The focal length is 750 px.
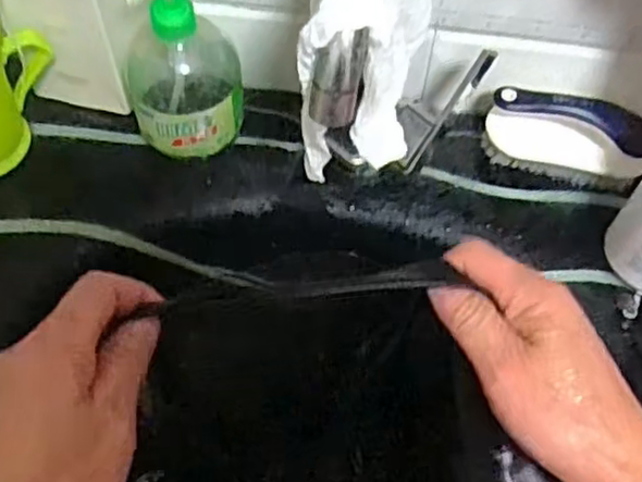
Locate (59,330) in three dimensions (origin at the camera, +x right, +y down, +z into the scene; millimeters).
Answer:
(-108, 37, 318)

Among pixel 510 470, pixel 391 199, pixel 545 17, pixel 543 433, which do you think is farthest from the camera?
pixel 391 199

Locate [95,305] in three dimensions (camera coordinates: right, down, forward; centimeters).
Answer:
(-9.7, 2.7, 33.0)

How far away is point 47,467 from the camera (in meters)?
0.283

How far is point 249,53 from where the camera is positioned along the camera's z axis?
580 mm

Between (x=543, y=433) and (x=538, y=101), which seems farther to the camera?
(x=538, y=101)

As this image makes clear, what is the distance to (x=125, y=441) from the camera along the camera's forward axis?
311 mm

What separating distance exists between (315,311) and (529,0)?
0.908 ft

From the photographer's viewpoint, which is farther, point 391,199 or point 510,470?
point 391,199

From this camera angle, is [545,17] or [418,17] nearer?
[418,17]

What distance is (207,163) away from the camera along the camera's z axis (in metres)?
0.610

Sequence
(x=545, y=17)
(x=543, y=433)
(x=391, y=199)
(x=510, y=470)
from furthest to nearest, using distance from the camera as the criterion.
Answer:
(x=391, y=199), (x=545, y=17), (x=510, y=470), (x=543, y=433)

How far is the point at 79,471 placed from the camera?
0.290 meters

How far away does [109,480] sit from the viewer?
301 millimetres

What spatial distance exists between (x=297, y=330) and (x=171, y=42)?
226 millimetres

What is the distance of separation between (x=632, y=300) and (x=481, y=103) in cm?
19.4

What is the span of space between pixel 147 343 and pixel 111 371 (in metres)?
0.023

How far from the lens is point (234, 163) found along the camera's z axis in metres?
0.611

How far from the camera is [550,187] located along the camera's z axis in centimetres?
61.2

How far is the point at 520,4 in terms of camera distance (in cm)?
54.4

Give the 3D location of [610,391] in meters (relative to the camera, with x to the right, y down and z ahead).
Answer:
(0.124, 0.064, 0.320)

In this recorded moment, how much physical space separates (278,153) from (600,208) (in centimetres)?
26.3

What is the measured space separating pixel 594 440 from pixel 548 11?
0.348 meters
